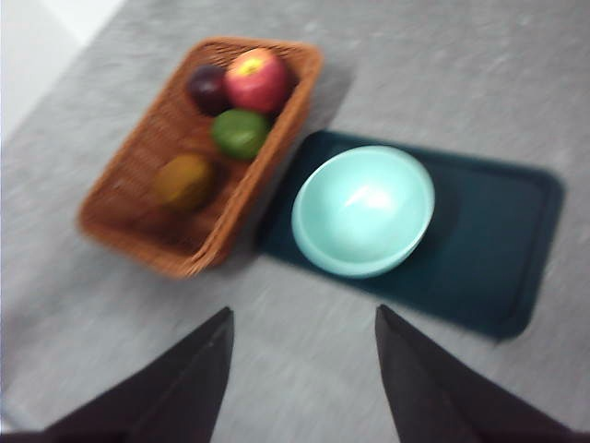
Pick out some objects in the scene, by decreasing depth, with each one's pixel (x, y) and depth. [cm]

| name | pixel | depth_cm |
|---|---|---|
| dark purple fruit | [206, 86] | 50.5 |
| brown wicker basket | [120, 211] | 49.7 |
| red apple | [257, 79] | 46.5 |
| green fruit | [240, 134] | 45.3 |
| mint green bowl | [364, 210] | 41.9 |
| dark green tray | [478, 265] | 36.6 |

